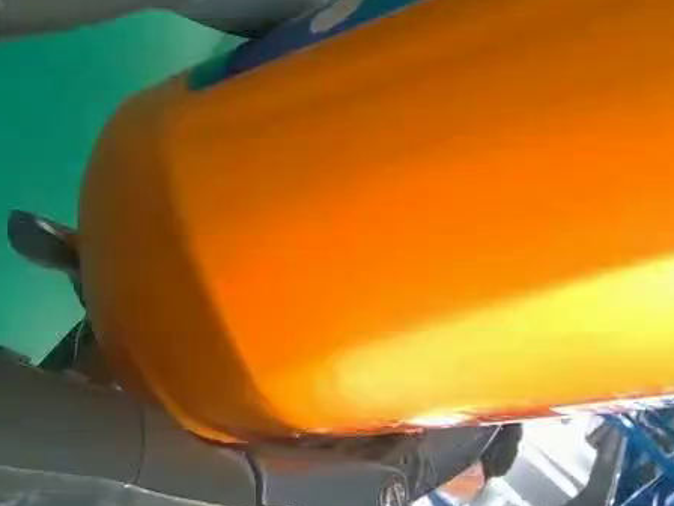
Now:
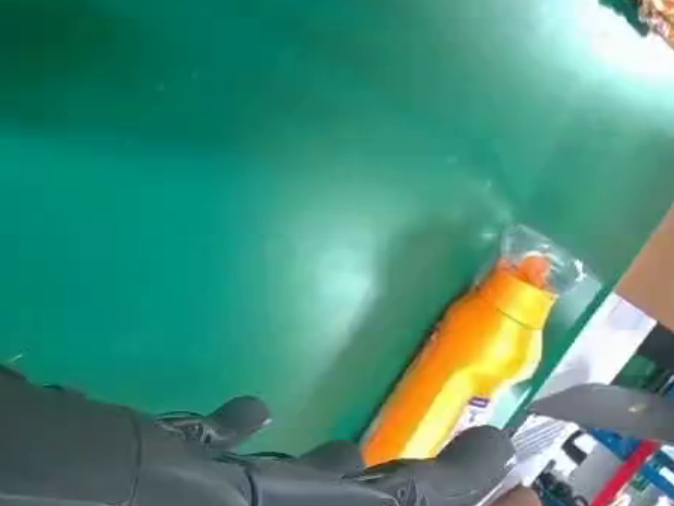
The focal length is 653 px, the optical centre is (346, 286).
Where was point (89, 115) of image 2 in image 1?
out of view
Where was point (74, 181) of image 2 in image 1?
out of view
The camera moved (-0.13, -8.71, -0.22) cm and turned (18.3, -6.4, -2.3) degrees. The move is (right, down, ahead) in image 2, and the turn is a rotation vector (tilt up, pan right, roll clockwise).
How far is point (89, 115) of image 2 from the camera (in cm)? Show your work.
Same point in image 1: out of view, so can't triangulate
Estimated depth ~ 18.3 cm
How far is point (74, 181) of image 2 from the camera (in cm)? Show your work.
Same point in image 1: out of view, so can't triangulate
Estimated depth ~ 19.3 cm
